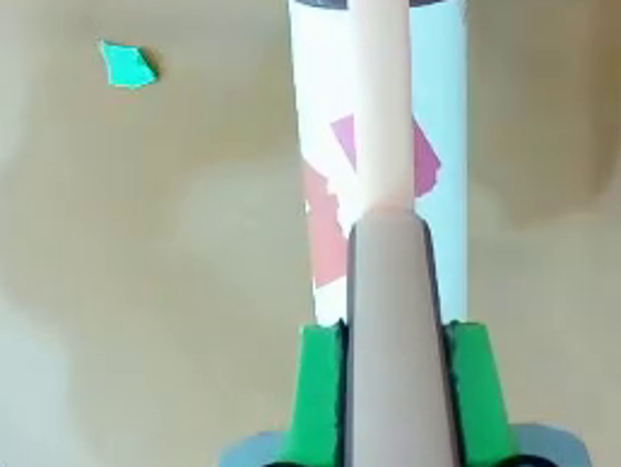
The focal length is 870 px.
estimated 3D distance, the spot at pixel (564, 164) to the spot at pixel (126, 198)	0.247 m.
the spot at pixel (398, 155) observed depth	0.172 m.
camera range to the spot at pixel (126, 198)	0.434 m.
